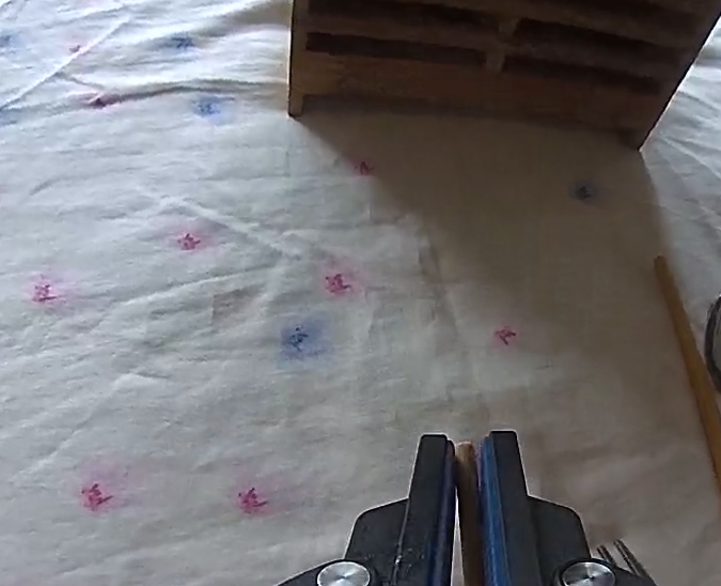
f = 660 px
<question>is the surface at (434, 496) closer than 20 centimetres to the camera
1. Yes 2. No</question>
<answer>1.</answer>
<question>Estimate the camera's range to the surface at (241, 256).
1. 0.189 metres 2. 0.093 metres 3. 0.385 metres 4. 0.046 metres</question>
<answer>1.</answer>
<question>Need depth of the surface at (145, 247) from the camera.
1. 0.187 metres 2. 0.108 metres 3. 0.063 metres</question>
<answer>1.</answer>
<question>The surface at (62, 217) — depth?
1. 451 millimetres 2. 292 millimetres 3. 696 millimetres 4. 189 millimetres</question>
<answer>4.</answer>
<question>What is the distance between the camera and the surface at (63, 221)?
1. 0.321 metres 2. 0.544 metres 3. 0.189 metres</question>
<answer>3.</answer>
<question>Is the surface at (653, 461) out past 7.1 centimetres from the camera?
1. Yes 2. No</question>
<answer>1.</answer>
